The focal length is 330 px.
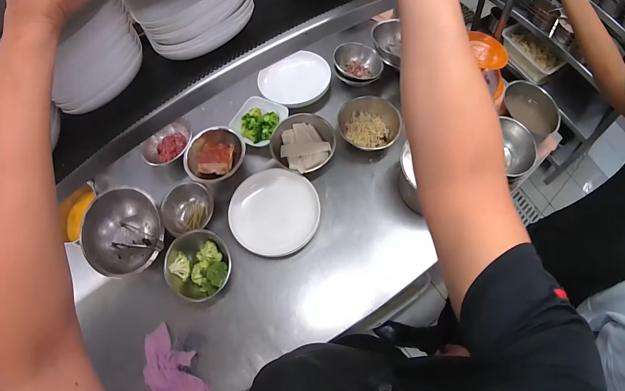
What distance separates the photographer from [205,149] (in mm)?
890

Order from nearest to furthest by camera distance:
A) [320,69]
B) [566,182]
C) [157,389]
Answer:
[157,389] < [320,69] < [566,182]

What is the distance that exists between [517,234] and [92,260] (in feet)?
2.977

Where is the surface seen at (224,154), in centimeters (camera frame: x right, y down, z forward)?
(-23.7, -10.9, 86.2)

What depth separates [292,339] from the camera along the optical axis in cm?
72.4

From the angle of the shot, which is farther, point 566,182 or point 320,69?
point 566,182

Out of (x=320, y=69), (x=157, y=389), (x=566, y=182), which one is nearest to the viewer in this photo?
(x=157, y=389)

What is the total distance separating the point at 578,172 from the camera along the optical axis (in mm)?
1800

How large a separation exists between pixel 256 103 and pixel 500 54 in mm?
777

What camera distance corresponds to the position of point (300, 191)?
795 millimetres

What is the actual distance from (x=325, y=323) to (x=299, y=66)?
0.745 metres

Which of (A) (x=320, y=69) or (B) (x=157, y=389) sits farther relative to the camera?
(A) (x=320, y=69)

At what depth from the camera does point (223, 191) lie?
0.918 meters

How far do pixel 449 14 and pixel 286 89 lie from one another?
753mm

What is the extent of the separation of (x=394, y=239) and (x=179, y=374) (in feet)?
2.040

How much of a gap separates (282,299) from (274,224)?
0.588 feet

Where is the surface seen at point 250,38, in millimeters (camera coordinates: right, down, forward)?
(-87, -220, 422)

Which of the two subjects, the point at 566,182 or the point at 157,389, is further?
the point at 566,182

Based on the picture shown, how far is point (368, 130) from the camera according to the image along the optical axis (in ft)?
2.936

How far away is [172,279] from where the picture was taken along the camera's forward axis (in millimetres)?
776

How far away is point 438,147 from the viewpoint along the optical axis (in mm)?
300

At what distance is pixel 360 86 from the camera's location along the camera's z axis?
0.992 m

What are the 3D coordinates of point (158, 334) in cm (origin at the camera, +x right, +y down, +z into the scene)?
(-38.8, 35.6, 72.1)
